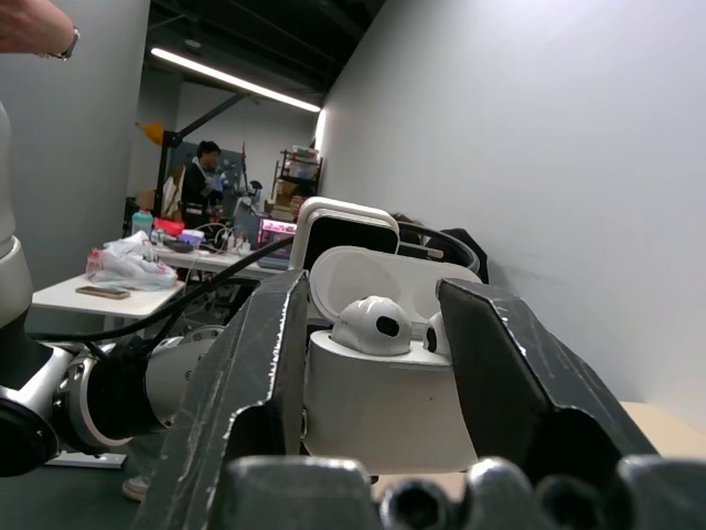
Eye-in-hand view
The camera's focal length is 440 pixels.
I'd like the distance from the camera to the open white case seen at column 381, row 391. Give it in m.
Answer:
0.102m.
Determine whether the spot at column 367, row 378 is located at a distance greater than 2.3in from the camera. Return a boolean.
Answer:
True
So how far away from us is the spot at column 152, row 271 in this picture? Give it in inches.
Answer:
64.5in.
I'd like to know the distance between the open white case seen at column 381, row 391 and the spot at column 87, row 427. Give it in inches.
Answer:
9.5in.
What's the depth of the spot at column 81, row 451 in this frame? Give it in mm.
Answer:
279mm.
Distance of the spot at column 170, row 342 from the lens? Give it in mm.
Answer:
263mm.
